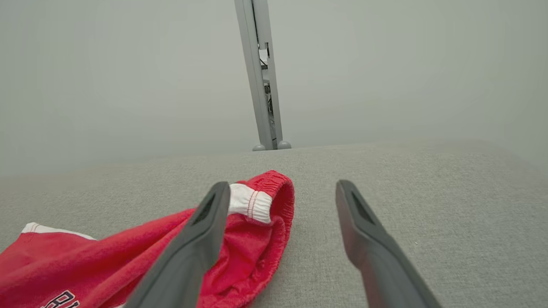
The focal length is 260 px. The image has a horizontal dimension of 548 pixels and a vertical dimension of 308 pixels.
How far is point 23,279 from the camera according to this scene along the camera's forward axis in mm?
192

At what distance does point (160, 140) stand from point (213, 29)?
346 mm

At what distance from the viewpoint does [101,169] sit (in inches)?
18.33

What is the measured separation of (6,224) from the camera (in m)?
0.343

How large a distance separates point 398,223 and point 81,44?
0.795 m

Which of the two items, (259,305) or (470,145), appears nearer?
(259,305)

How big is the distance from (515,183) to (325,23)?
48.3 centimetres

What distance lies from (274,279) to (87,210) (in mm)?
275

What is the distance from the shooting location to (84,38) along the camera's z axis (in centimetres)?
65.0

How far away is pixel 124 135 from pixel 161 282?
81.9 cm

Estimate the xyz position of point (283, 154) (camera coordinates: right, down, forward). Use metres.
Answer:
(0.014, 0.001, 0.432)

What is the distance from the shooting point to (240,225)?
20.8 cm

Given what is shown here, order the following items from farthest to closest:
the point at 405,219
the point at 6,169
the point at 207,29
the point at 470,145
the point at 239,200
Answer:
the point at 6,169
the point at 207,29
the point at 470,145
the point at 405,219
the point at 239,200

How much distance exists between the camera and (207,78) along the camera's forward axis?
68.0cm

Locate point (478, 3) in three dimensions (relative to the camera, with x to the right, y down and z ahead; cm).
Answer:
(44.2, -32.7, 55.9)

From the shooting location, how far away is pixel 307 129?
73.8 cm

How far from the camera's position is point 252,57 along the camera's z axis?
0.655 m

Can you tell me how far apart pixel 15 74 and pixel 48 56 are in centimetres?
12.4

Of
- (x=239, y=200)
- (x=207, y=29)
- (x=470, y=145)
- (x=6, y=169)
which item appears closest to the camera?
(x=239, y=200)

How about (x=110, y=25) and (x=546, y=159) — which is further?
(x=546, y=159)

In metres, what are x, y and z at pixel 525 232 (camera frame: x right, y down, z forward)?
(0.243, 0.076, 0.239)

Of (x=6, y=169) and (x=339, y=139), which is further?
(x=6, y=169)

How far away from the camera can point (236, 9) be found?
0.605 m
